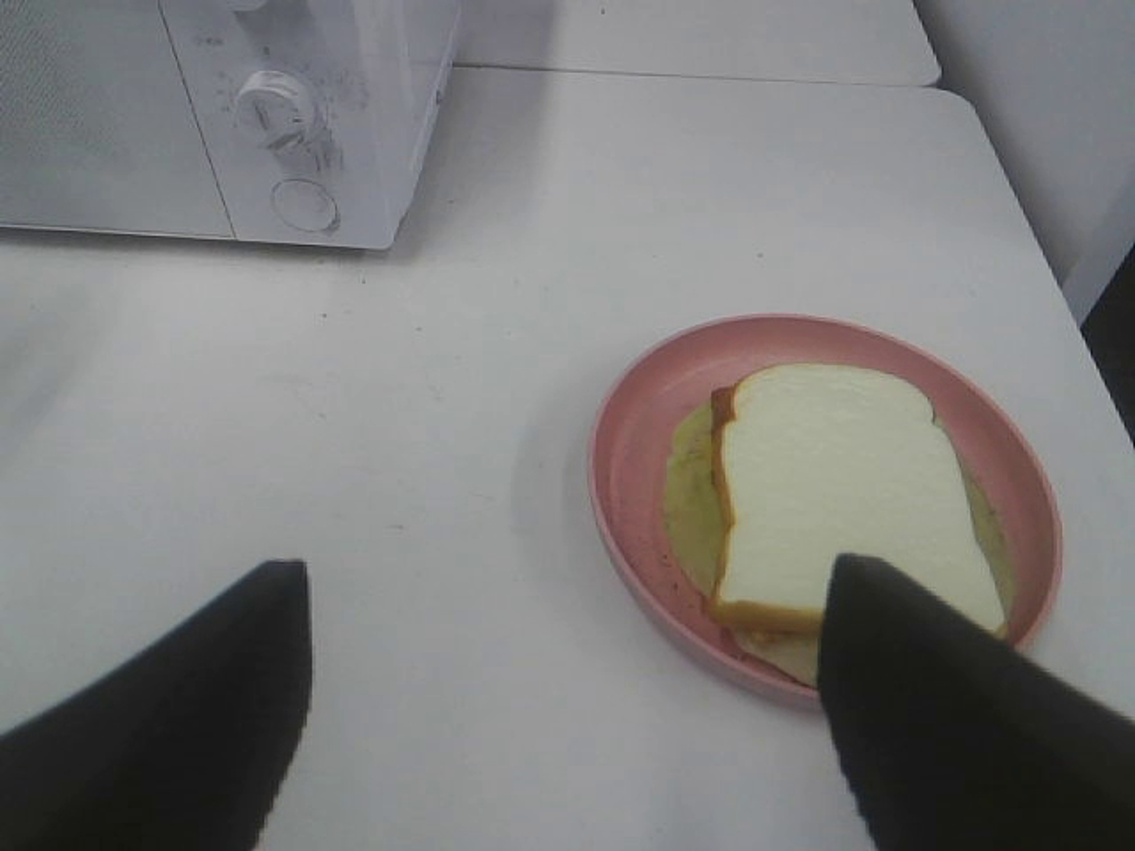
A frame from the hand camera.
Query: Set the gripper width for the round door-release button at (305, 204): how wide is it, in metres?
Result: ~0.036 m
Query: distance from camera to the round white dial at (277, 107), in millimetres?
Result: ~439 mm
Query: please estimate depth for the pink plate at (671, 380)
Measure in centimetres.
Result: ~46.1 cm
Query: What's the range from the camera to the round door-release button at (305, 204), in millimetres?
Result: ~504 mm
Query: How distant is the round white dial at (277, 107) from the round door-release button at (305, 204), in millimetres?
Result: ~73 mm
